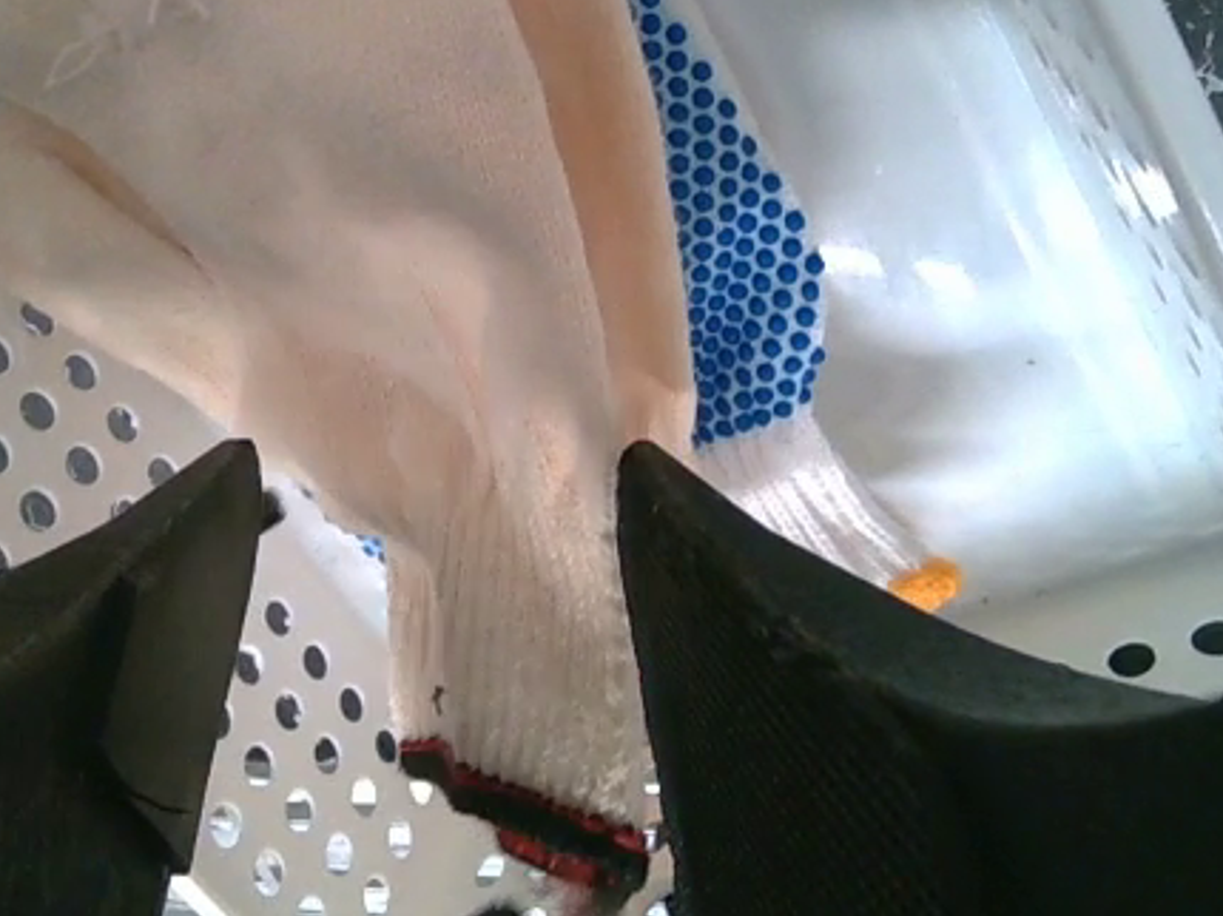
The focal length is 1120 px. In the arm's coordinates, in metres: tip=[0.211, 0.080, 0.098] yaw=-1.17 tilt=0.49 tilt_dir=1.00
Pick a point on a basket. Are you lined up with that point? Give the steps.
Basket: at (1076, 379)
Spot straight below the gripper: (464, 419)
Error right in the picture ~ 0.097 m
Error up in the picture ~ -0.017 m, after correcting for the viewing angle (in raw pixels, the point is above the landing spot)
Picture right, in the arm's axes = (cos(yaw), sin(yaw)) = (cos(-1.17), sin(-1.17)) = (0.390, -0.921)
Picture up, in the arm's axes = (-sin(yaw), cos(yaw)) = (0.921, 0.390)
Move = error right * picture right + error up * picture up = 0.097 * (0.390, -0.921) + (-0.017) * (0.921, 0.390) = (0.022, -0.096) m
Target = tip + move = (0.211, 0.080) + (0.022, -0.096) = (0.233, -0.016) m
Length of the move = sqrt(0.022**2 + (-0.096)**2) = 0.098 m
Lined up (within 0.02 m)? 0.098 >= 0.02, so no
